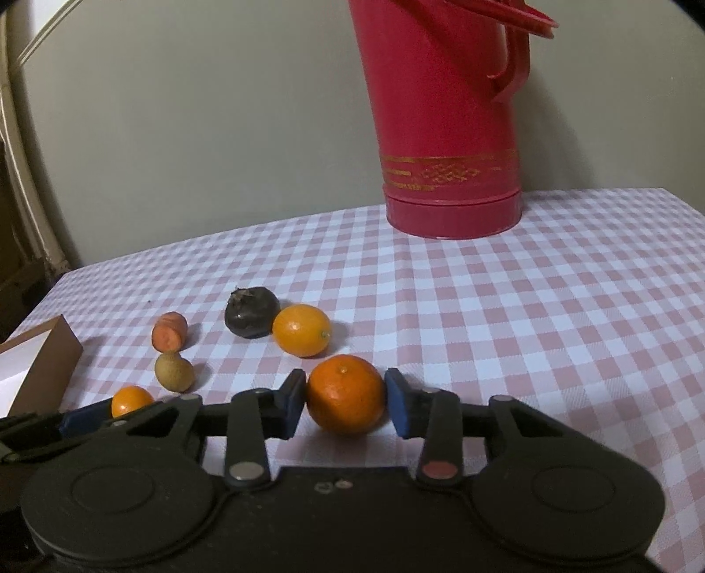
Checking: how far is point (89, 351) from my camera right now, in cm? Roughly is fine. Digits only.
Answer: 26
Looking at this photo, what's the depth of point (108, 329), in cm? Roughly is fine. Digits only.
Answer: 29
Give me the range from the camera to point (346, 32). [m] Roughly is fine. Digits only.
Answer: 0.30
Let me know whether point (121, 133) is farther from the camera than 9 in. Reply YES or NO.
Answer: YES
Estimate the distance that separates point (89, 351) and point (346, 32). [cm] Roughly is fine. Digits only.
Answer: 47
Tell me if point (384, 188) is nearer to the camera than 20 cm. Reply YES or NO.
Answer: NO
